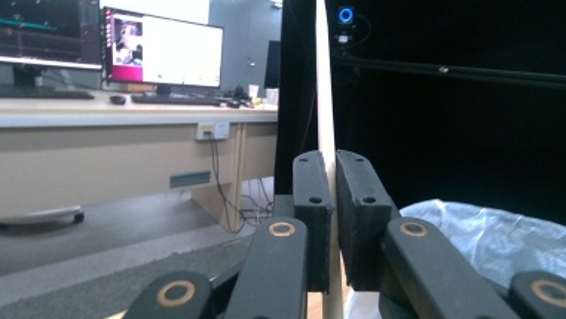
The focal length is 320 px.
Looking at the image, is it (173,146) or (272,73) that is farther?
(272,73)

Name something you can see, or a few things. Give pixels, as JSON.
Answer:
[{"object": "stick", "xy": [324, 77]}]

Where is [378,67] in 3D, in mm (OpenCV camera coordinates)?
(413, -399, 1378)

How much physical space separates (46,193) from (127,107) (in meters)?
0.460

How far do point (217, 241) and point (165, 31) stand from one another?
114.2 cm

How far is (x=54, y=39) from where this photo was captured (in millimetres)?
1461

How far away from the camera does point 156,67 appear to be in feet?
5.622

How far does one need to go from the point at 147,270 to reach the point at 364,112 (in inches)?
49.09

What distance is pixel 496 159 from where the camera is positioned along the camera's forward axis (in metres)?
1.073

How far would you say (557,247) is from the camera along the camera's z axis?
0.289 m

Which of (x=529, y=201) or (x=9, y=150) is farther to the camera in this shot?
(x=9, y=150)

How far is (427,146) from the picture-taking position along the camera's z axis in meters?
1.283

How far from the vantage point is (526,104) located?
3.218 feet

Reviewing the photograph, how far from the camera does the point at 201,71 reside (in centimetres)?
185.8

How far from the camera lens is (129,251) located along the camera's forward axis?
63.68 inches

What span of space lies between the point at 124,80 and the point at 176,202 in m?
0.889

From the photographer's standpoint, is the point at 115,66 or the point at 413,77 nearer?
the point at 413,77

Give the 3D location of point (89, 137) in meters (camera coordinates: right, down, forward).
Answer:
(-0.773, -0.089, 1.320)
